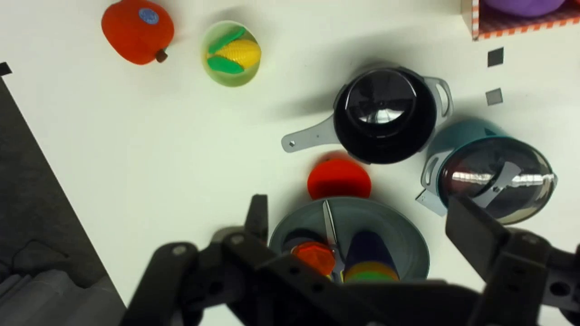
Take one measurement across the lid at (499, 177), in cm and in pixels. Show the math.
Real size ≈ 12.6 cm
Edge pixels: (446, 161), (550, 194)
Size in the image = √((550 - 446)² + (194 - 161)²) = 109 px
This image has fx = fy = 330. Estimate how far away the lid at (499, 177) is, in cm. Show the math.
Distance from the camera = focal length × real size / size in the image = 330 × 12.6 / 109 = 38.1 cm
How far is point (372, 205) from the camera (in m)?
0.48
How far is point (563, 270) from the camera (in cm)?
11.1
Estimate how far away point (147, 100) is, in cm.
50.6
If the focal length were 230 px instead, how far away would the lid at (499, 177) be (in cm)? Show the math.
Distance from the camera = focal length × real size / size in the image = 230 × 12.6 / 109 = 26.6 cm
